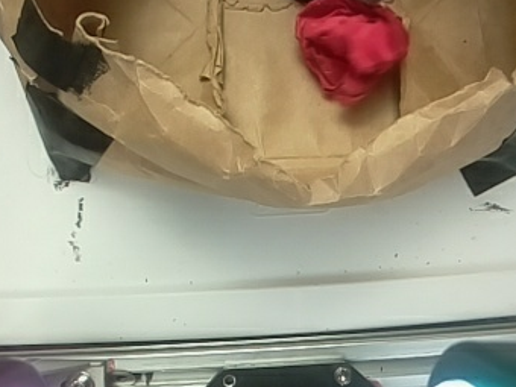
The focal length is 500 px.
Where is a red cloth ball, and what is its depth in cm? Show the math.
Location: (354, 40)
Edge pixels: (314, 73), (381, 6)
Span in pixels = sqrt((381 - 314)^2 + (73 - 6)^2) = 95 px
True span ≈ 4.8 cm
Depth = focal length * true span / span in pixels = 500 * 4.8 / 95 = 25.3 cm
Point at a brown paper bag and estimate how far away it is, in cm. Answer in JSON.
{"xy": [178, 55], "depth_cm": 28.8}
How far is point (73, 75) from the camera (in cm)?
16.7
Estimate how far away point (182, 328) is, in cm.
28.0
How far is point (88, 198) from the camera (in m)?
0.29
